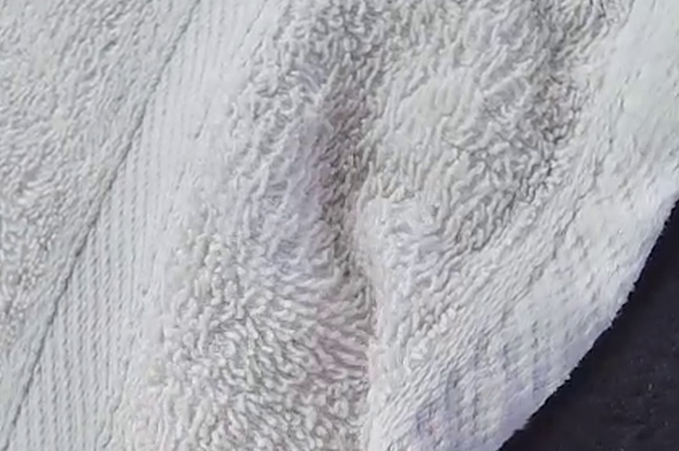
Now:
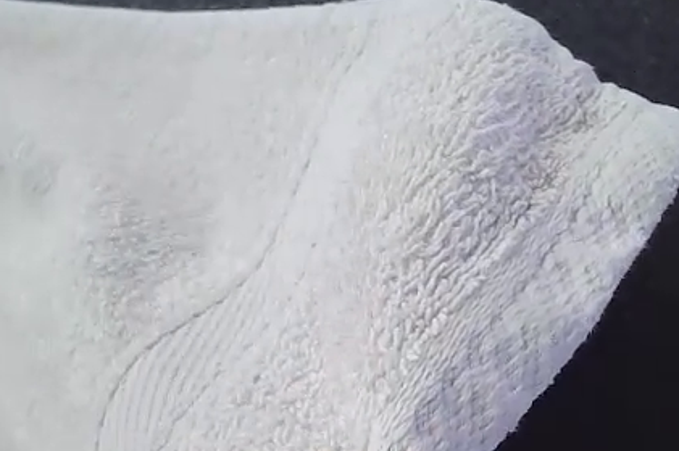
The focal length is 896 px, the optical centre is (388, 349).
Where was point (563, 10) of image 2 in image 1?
out of view
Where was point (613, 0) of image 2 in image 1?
out of view
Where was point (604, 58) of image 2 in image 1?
out of view
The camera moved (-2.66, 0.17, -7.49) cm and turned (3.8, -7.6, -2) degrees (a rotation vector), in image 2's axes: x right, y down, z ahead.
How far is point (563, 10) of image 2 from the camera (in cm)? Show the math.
In image 1: out of view, so can't triangulate
Depth ≈ 22.4 cm
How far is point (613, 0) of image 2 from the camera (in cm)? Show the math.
In image 1: out of view, so can't triangulate
Depth ≈ 22.0 cm
